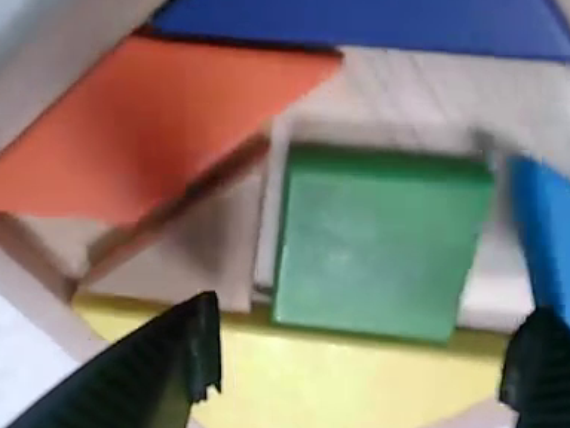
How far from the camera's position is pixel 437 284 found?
0.464 ft

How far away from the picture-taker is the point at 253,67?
12.0cm

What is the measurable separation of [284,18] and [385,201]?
4.0cm

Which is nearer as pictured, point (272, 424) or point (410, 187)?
point (410, 187)

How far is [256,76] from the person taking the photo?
0.397ft

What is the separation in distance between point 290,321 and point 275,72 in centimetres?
5.6

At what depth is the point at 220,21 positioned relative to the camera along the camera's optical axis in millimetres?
116

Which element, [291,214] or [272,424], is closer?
[291,214]

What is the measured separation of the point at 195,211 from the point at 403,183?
4.2cm

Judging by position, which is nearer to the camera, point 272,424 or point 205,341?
point 205,341

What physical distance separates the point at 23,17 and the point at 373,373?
106 mm

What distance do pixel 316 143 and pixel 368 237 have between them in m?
0.02

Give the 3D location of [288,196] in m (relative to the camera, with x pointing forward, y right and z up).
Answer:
(0.133, 0.001, 0.003)

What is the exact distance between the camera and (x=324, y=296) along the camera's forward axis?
0.14 m

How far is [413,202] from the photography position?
0.13 metres

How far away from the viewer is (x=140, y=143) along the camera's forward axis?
0.13 metres

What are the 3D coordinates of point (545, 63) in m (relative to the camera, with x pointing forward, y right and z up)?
(0.124, 0.047, 0.027)

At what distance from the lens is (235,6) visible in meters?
0.12

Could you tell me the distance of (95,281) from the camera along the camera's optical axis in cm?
14.6

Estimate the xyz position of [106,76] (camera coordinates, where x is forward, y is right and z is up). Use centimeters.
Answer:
(12.2, -3.3, 2.5)

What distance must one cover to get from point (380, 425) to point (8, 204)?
10.0 centimetres
